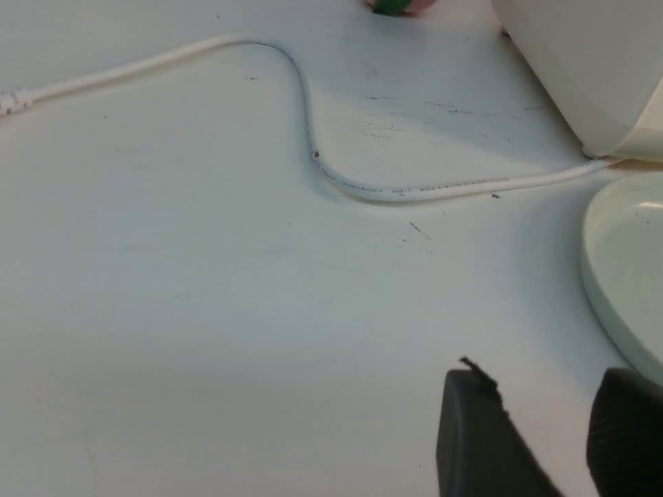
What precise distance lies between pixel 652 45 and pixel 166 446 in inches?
12.48

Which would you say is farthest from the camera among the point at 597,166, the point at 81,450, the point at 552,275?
the point at 597,166

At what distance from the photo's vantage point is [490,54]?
499 millimetres

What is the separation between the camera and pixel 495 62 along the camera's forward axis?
1.608 ft

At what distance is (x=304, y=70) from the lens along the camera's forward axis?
41.3 cm

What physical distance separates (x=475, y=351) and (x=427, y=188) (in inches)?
4.18

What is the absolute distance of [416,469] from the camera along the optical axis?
0.746 feet

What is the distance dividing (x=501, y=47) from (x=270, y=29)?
191 millimetres

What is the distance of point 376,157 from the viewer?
1.199 ft

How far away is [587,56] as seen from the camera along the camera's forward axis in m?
0.397

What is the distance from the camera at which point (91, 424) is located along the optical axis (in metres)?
0.211

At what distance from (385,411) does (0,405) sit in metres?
0.139

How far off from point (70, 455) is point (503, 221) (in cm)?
24.7

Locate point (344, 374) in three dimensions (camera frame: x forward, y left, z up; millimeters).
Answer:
(251, -5, -51)

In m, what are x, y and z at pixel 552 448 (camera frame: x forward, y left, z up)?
(0.249, -0.086, -0.078)

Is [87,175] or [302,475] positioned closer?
[302,475]

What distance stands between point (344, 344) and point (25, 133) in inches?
7.73

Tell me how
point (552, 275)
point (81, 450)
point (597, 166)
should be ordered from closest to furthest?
point (81, 450) → point (552, 275) → point (597, 166)

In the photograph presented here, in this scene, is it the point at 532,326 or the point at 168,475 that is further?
the point at 532,326

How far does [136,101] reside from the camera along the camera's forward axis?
353 mm

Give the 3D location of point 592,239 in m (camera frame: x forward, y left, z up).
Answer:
(0.334, -0.136, 0.005)

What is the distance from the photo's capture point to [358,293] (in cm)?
28.6

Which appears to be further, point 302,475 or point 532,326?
point 532,326
